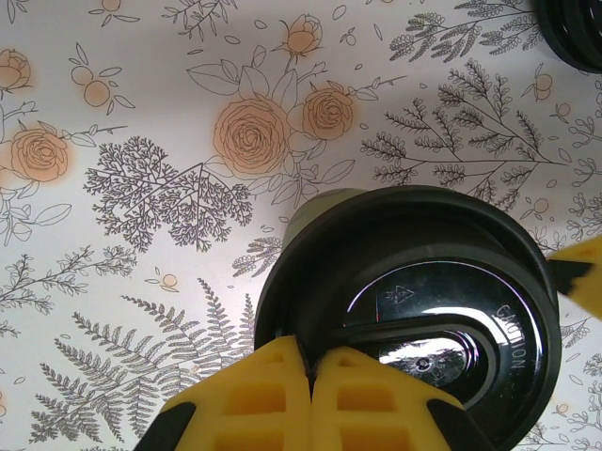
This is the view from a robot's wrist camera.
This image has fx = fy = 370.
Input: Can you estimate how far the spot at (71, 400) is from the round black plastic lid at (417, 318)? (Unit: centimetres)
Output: 22.3 centimetres
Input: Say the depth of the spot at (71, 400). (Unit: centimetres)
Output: 21.5 centimetres
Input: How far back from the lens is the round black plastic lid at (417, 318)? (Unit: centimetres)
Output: 9.0 centimetres
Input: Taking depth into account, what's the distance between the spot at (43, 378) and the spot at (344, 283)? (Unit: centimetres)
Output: 21.7 centimetres
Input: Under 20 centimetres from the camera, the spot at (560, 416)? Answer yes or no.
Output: no
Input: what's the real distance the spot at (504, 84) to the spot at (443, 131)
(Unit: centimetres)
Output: 4.1 centimetres
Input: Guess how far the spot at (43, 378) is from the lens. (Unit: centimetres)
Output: 21.0 centimetres
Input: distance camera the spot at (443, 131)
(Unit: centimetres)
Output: 20.0 centimetres
